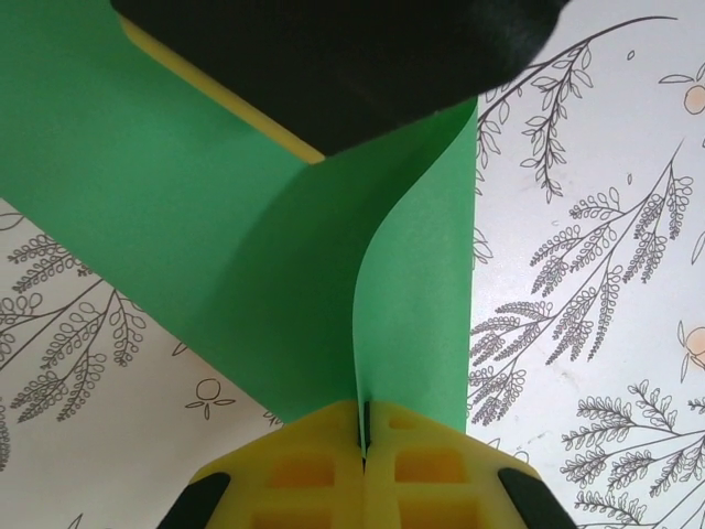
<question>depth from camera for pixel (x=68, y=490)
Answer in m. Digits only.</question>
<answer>0.101</answer>
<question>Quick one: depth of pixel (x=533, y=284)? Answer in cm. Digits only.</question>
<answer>12.0</answer>
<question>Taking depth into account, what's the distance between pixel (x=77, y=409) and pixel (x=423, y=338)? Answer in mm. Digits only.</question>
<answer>83</answer>
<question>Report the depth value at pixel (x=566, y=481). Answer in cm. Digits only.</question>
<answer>12.9</answer>
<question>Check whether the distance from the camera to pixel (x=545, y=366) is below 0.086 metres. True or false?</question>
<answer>False</answer>
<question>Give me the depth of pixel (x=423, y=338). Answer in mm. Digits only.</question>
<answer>101</answer>
